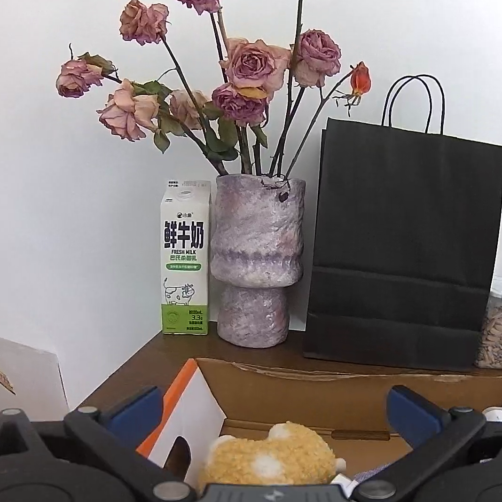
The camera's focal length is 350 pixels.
narrower than 2 inches, the milk carton?
no
Longest side of the milk carton — how long?
9.2 inches
Depth estimate for the black paper bag, please.
16.9 inches
What's the distance between the plush toy at (x=295, y=455) and the black paper bag at (x=407, y=228)?
13.0 inches
distance from camera to the plush toy?
8.7 inches
